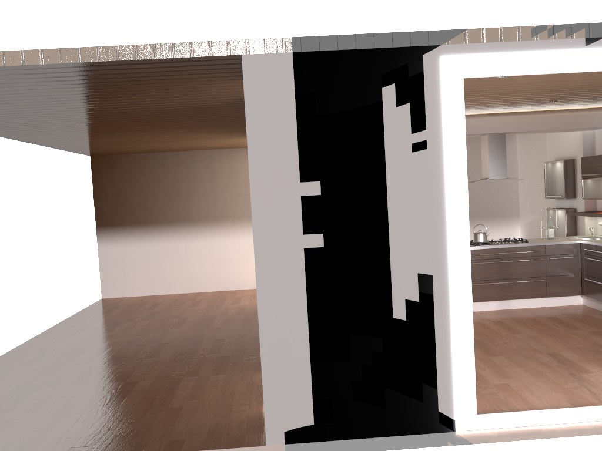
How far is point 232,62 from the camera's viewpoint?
3683 mm

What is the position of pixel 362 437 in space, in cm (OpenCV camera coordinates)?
(43, 149, 367)

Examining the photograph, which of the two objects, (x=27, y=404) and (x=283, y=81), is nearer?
(x=283, y=81)

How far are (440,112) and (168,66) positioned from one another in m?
1.92

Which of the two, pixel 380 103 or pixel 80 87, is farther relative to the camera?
pixel 80 87

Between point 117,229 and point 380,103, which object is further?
point 117,229

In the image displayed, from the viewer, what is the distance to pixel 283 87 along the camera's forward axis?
3517 millimetres

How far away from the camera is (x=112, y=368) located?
18.4 feet

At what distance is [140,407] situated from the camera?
14.7 ft

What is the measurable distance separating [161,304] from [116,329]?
164 cm

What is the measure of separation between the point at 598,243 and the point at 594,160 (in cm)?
121

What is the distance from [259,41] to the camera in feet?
11.5

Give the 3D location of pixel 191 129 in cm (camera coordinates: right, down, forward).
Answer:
(-146, -128, 696)

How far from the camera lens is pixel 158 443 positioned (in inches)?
149

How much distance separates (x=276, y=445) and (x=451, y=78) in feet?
9.23

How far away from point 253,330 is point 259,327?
11.0ft

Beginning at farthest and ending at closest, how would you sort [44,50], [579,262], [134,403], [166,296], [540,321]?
1. [166,296]
2. [579,262]
3. [540,321]
4. [134,403]
5. [44,50]

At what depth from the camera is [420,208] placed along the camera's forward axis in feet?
11.8

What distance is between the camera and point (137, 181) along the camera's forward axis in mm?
9814

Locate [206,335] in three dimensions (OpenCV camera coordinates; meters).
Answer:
(-1.23, 1.43, 6.74)

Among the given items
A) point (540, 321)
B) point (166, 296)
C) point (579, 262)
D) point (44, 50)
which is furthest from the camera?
point (166, 296)

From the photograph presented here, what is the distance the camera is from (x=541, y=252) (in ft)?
23.3

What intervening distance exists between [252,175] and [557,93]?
13.2 ft
